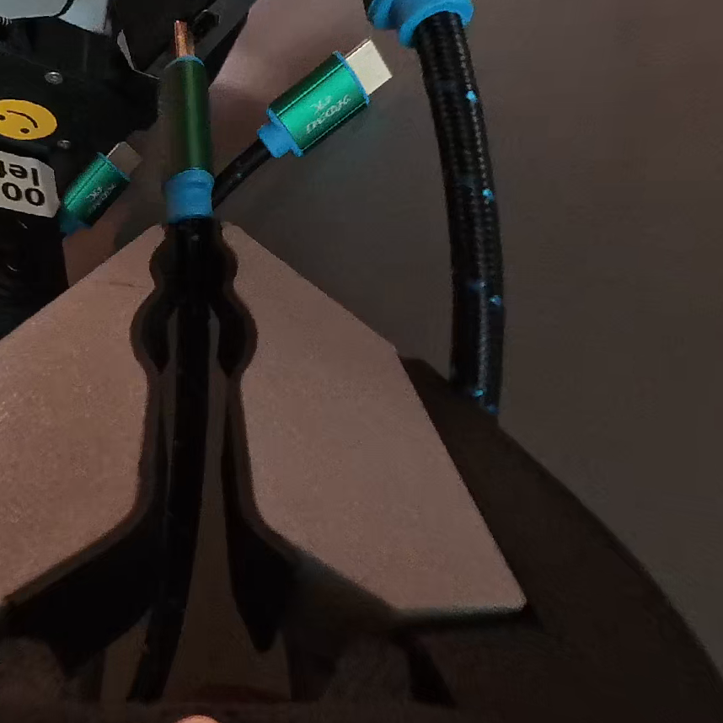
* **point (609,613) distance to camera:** 0.07 m
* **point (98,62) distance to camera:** 0.20 m
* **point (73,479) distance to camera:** 0.07 m
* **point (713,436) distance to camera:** 0.14 m
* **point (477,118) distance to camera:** 0.10 m
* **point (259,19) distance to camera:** 0.26 m
